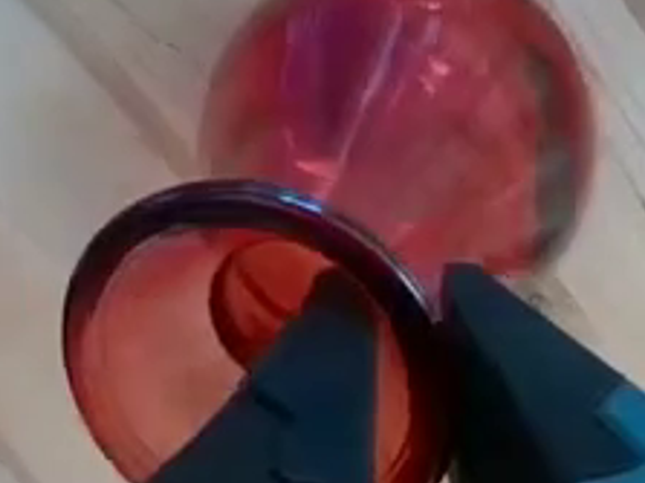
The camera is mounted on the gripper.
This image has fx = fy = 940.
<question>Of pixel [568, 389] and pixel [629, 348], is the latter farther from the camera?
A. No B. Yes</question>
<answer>B.</answer>
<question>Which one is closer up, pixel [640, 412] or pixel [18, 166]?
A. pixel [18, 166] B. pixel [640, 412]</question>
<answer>B.</answer>
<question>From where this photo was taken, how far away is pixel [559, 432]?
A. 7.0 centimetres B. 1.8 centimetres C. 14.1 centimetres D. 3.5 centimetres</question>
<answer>A.</answer>
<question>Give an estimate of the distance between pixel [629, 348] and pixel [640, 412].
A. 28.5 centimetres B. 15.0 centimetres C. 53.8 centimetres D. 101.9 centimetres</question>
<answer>B.</answer>
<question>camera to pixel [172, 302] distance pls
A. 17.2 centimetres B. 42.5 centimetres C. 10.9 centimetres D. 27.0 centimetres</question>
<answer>C.</answer>
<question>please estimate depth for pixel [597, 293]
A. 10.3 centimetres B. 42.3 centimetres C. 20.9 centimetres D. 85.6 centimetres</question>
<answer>C.</answer>
